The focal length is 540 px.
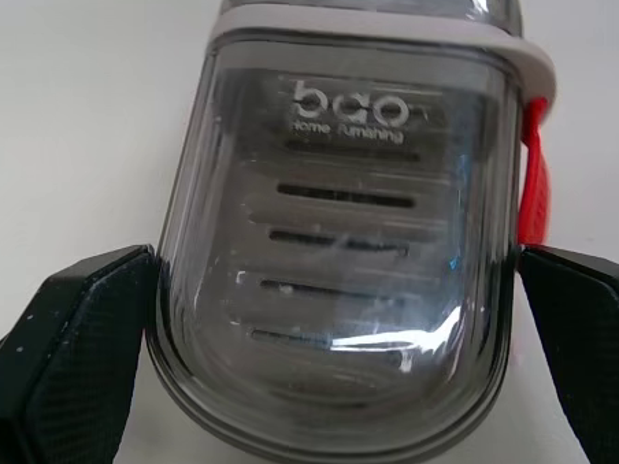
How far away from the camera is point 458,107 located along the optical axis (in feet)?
0.324

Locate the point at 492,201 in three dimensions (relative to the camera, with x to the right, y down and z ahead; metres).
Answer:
(0.032, -0.005, 0.096)

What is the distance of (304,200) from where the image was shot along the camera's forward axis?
9.5 centimetres

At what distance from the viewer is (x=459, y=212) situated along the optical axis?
9.4cm

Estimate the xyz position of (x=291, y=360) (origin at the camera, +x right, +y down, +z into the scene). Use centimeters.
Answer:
(-0.3, 2.1, 8.7)

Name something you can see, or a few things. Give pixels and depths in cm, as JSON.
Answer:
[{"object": "soap case", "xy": [343, 181], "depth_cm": 9.6}]

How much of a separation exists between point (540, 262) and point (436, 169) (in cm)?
2.5

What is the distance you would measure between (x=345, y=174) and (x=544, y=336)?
0.045 metres

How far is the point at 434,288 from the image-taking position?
0.091 m

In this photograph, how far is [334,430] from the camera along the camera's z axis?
85 millimetres

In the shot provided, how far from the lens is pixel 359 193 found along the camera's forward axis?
0.095 meters

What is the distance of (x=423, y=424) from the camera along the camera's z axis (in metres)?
0.085

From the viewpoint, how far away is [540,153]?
0.113 meters

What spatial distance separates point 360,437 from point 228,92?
6.5 centimetres
